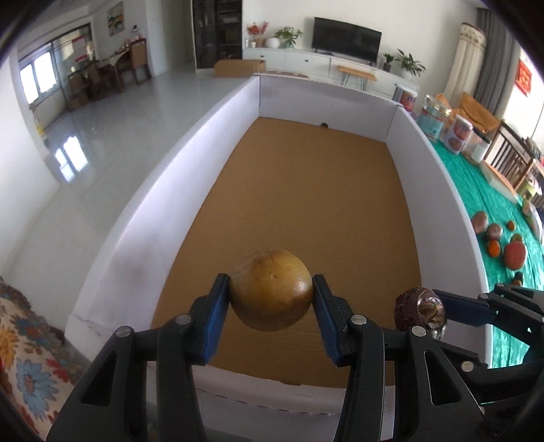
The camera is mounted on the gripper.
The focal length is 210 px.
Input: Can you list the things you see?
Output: Gripper, round fruit, open box, green cloth, jars or cans, more fruit, potted plants, television, white cabinet, chairs, patterned fabric.
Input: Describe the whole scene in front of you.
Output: My black gripper is holding a round yellow-brown fruit over an open box with white walls and a brown bottom. To the right, a green-covered surface holds several fruits and some cans or jars, and another dark round item is near the edge of the box. Behind is a room with a shiny pale floor, a white cabinet with plants, a dark television and some chairs.
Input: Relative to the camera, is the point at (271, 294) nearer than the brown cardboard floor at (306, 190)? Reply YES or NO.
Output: YES
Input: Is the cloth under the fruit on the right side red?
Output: No, it's green.
